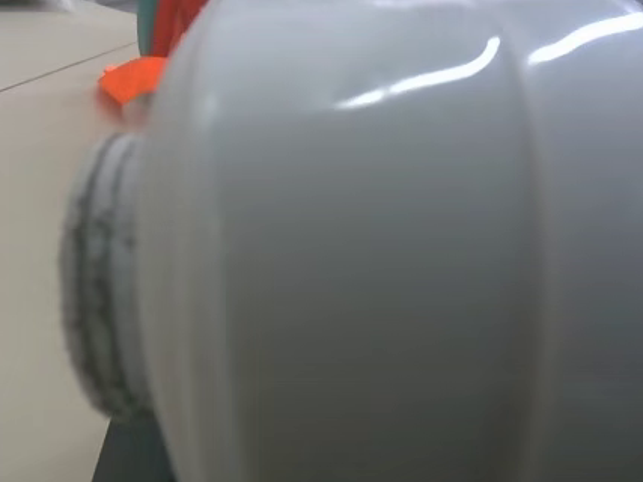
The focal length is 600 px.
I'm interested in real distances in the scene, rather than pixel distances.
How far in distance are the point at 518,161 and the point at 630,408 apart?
0.093 ft

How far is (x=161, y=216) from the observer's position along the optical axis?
6.7 centimetres

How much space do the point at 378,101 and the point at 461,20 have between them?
17 mm

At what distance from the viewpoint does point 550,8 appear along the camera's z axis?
7.5 cm

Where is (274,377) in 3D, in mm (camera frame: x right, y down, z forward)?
(-5, 15, 64)

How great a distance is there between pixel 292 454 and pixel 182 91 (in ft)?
0.146

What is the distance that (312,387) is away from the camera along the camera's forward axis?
64mm

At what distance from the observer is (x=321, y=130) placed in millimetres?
65

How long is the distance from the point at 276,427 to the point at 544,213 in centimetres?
3.6

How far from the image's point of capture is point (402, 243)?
0.063m

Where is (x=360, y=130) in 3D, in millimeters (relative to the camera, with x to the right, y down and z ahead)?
(4, -12, 65)

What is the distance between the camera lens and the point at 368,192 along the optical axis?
63 mm

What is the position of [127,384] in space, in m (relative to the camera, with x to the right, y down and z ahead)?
(-0.024, 0.018, 0.071)

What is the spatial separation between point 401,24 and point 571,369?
0.145 ft

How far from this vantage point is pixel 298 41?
7.1 cm

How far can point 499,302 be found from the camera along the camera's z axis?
0.064 m

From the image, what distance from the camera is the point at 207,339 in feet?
0.211
